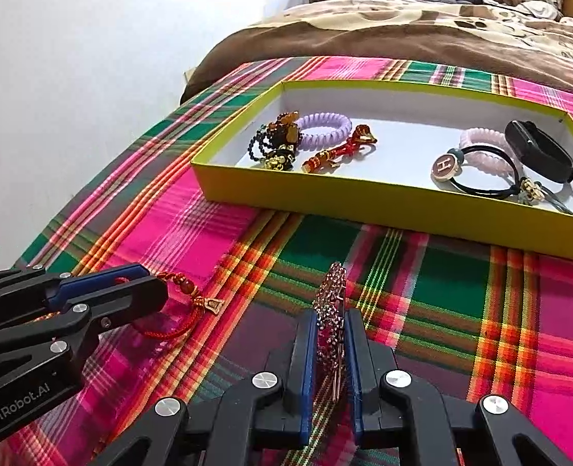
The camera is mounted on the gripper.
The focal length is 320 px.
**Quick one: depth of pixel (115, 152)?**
51.3 inches

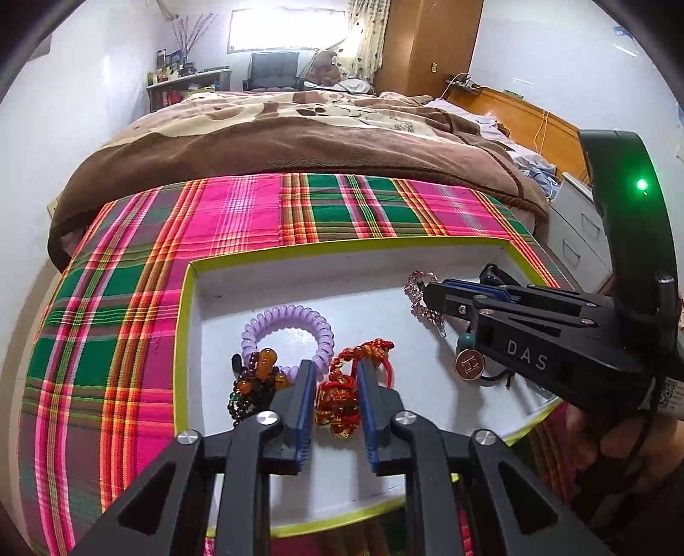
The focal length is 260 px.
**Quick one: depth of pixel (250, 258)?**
6.2 inches

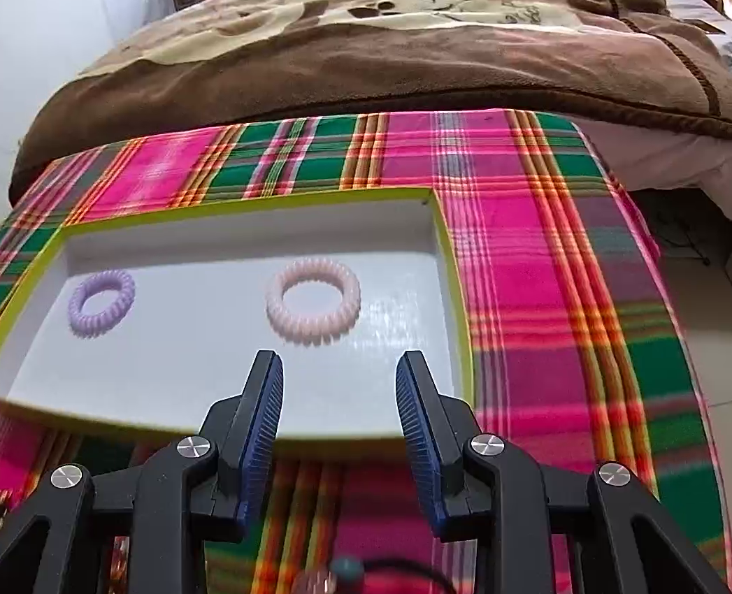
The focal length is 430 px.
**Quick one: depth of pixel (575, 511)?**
2.7 inches

